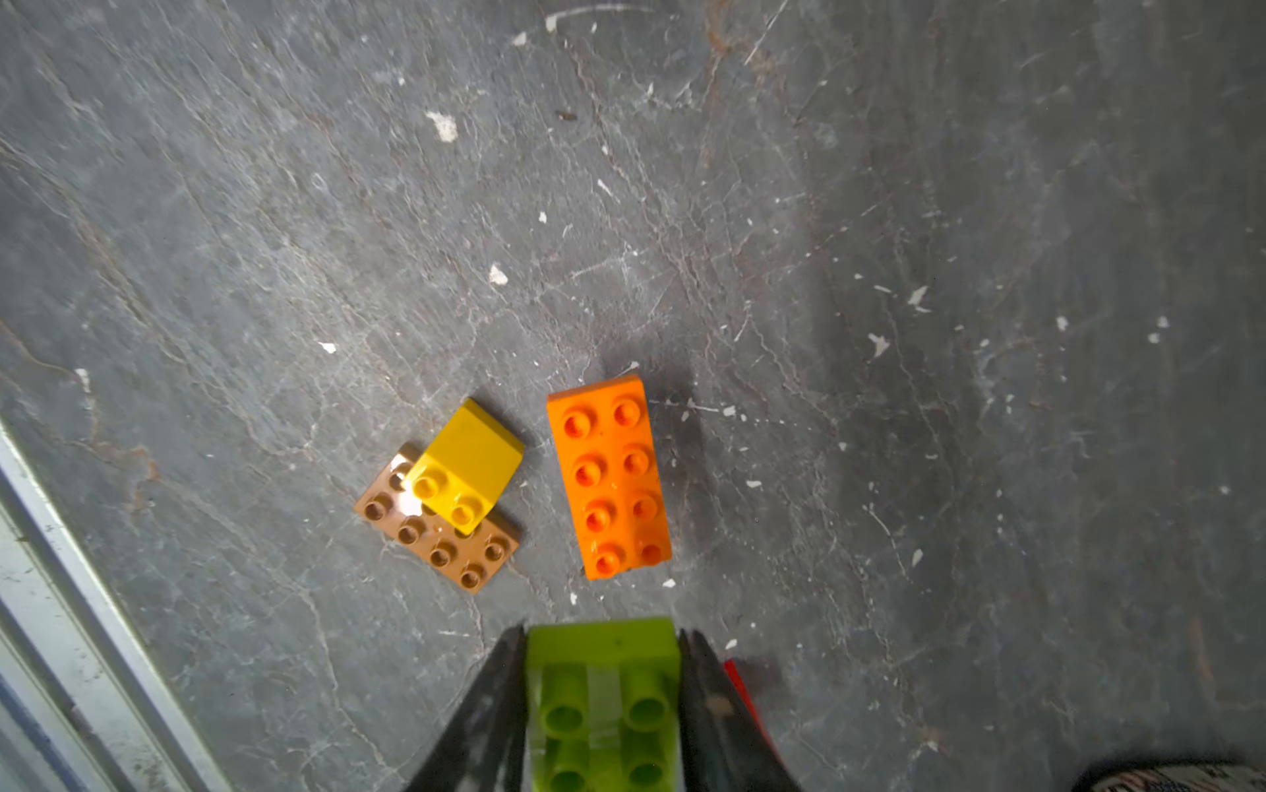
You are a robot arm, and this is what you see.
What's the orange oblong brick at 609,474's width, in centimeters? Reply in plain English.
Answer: 3.1 cm wide.
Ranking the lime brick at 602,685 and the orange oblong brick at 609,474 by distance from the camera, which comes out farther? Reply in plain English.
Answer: It would be the orange oblong brick.
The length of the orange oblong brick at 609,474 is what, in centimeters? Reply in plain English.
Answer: Looks like 6.1 cm.
